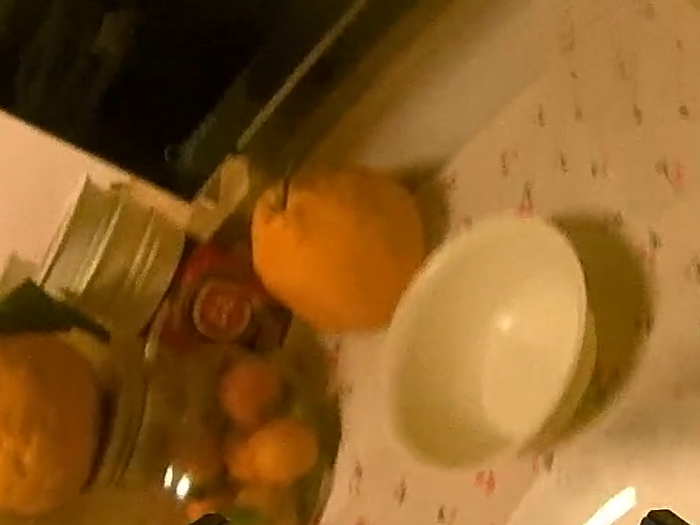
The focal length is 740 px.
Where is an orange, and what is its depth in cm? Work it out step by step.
Position in the image: (335, 241)
Edges: (253, 256), (424, 244)
Apparent span = √((424 - 253)² + (256 - 244)²) = 171 px
Real span ≈ 9.4 cm
Distance = focal length · real span / apparent span = 740 · 9.4 / 171 = 40.7 cm
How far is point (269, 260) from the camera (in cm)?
39.1
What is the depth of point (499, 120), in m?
0.425
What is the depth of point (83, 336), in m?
0.386
